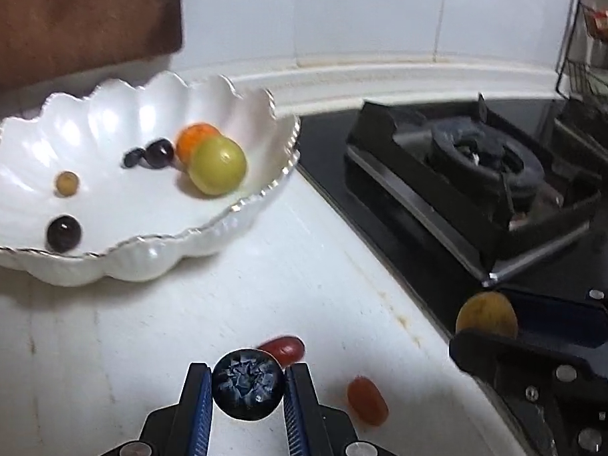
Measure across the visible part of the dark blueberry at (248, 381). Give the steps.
Real size ≈ 2.2 cm
Edges: (248, 349), (248, 421)
Size in the image = 421 - 349 = 72 px
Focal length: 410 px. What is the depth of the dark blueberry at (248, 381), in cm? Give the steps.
Depth = focal length * real size / size in the image = 410 * 2.2 / 72 = 12.5 cm
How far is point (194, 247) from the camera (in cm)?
24.6
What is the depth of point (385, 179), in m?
0.350
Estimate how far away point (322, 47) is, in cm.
47.3
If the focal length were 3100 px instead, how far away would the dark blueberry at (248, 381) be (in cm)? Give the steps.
Depth = focal length * real size / size in the image = 3100 * 2.2 / 72 = 94.7 cm
